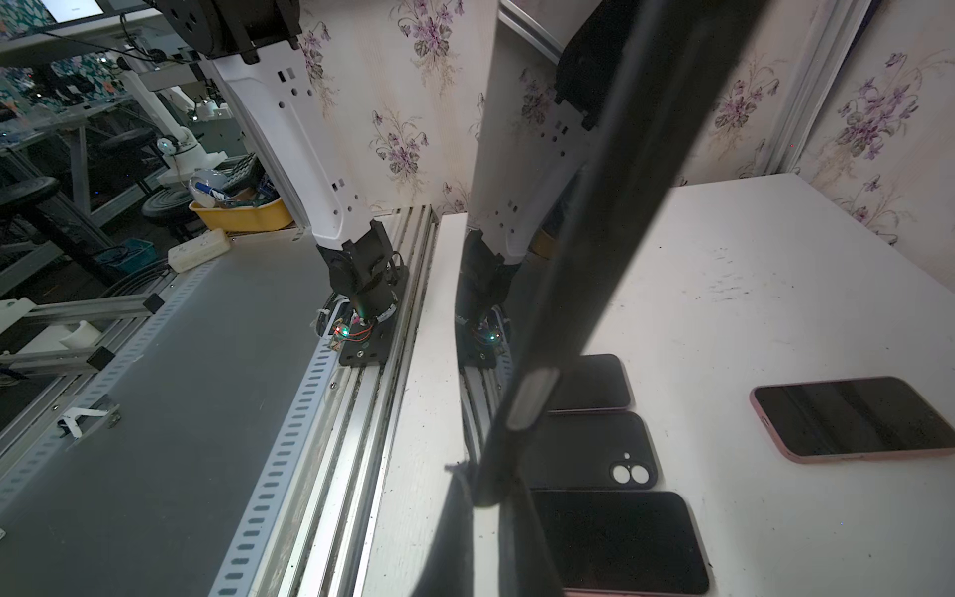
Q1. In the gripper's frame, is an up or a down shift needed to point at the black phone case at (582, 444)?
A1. Move the gripper down.

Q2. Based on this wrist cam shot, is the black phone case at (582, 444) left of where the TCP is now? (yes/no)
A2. no

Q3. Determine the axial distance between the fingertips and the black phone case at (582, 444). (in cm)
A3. 18.9 cm in the pointing direction.

